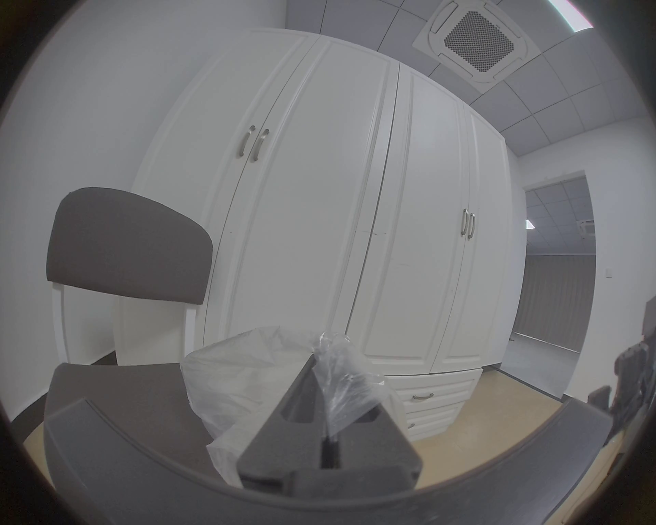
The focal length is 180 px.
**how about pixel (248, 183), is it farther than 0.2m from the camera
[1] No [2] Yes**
[2] Yes

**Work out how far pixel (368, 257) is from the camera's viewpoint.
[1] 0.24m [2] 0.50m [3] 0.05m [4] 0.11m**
[2] 0.50m

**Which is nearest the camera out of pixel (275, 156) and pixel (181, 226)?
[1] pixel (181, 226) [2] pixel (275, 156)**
[1] pixel (181, 226)

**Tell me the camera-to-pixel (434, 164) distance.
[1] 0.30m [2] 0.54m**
[2] 0.54m

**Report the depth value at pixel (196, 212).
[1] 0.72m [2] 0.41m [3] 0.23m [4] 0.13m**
[2] 0.41m

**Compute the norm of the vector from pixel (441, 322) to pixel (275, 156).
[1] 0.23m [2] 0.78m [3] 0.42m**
[2] 0.78m

